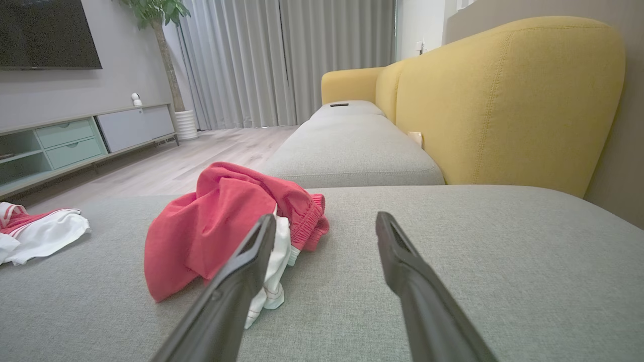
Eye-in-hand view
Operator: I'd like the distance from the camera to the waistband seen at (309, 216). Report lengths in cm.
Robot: approximately 27.1 cm
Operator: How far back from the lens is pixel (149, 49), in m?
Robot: approximately 2.956 m
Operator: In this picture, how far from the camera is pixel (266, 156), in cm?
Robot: approximately 222.8 cm
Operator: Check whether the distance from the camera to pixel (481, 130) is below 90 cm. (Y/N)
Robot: Y
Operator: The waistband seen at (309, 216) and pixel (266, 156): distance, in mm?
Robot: approximately 2062 mm
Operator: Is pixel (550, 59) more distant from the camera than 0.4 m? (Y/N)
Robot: Y
